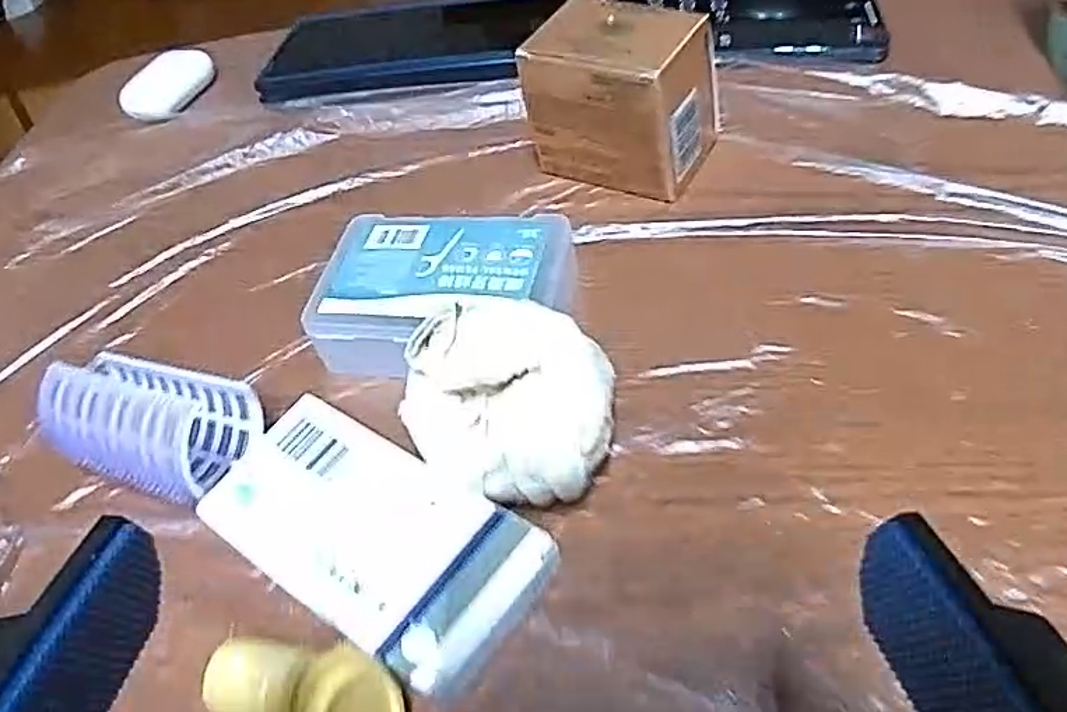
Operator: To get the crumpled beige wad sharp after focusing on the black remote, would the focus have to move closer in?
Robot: yes
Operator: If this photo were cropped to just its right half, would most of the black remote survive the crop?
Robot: yes
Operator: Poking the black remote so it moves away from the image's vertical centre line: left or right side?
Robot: left
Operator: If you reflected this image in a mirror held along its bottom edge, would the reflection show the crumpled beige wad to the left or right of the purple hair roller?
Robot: right
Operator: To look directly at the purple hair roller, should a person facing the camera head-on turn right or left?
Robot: right
